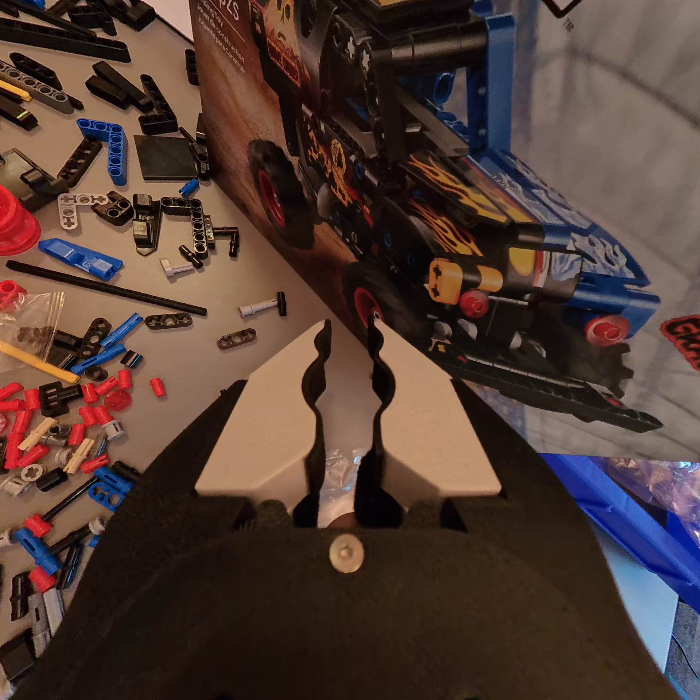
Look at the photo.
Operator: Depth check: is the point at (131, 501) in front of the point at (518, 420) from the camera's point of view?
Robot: yep
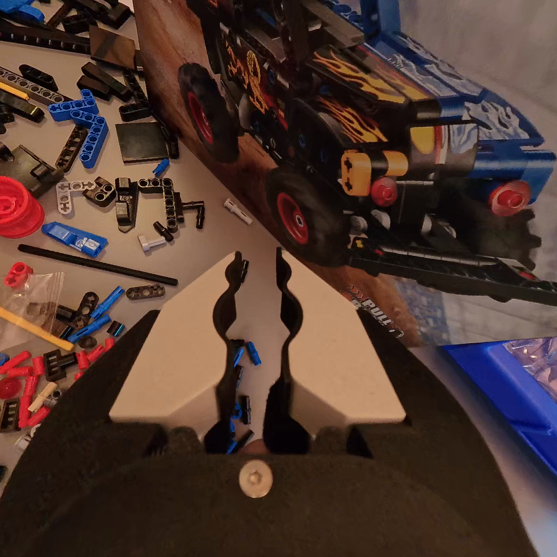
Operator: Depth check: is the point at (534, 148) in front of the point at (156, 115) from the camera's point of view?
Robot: yep
